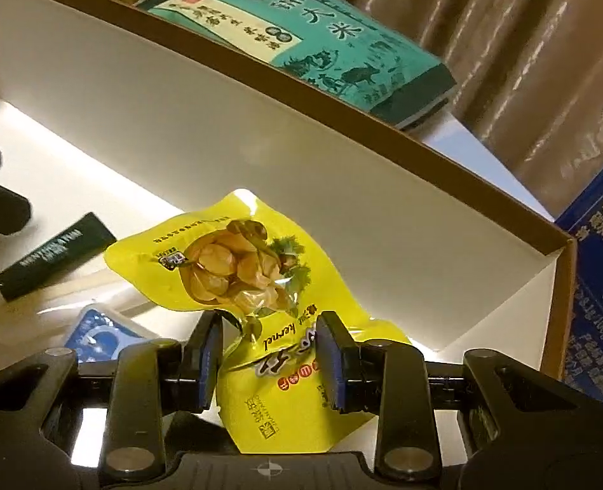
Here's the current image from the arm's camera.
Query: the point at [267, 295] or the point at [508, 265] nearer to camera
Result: the point at [267, 295]
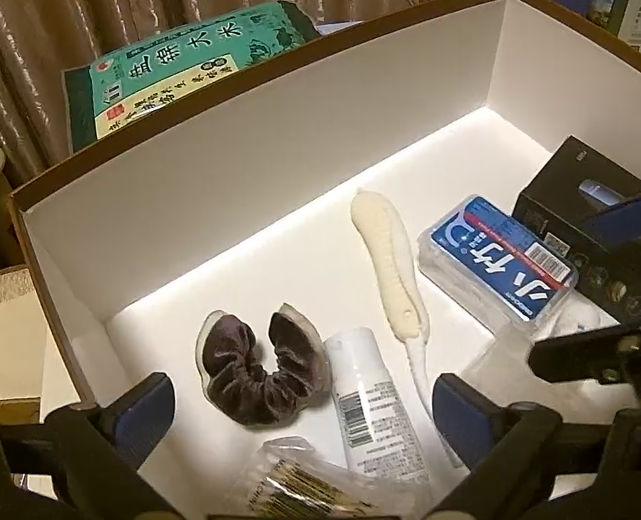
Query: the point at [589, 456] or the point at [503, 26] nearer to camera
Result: the point at [589, 456]
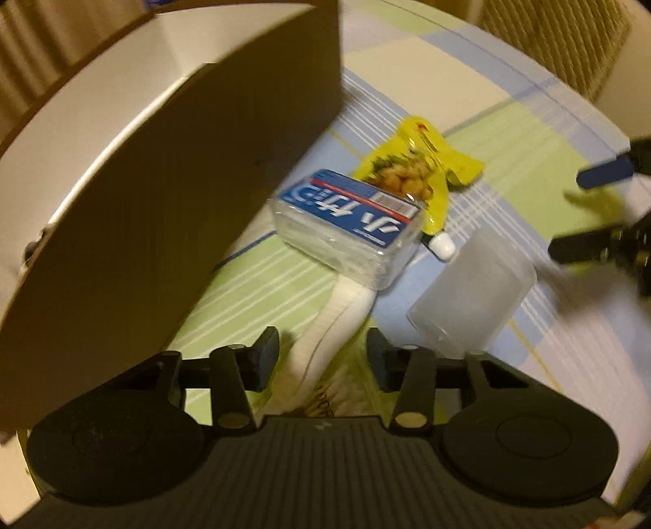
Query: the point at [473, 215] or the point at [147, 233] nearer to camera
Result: the point at [147, 233]
